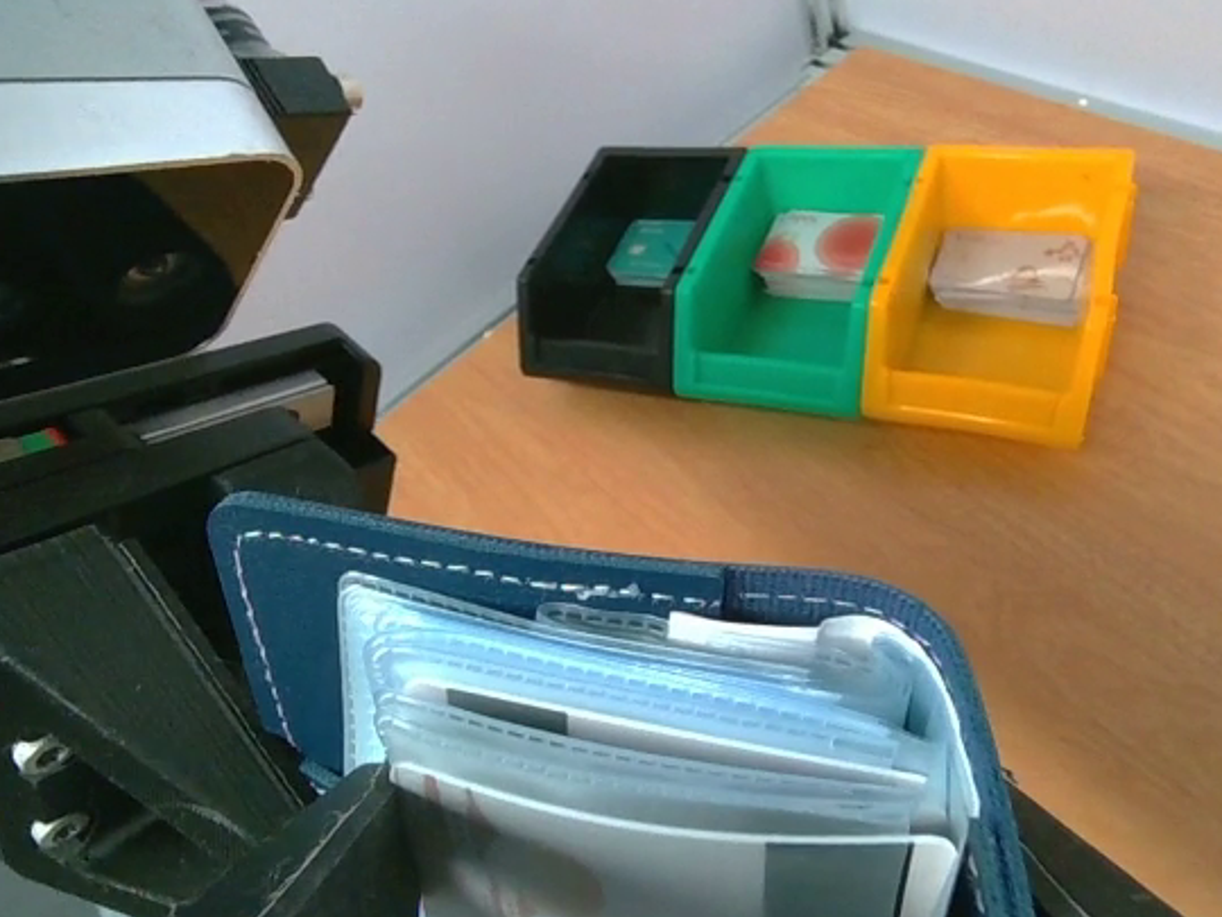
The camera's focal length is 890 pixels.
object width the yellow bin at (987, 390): 12 centimetres.
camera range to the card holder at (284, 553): 9 centimetres.
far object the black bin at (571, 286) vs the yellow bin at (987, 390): The black bin.
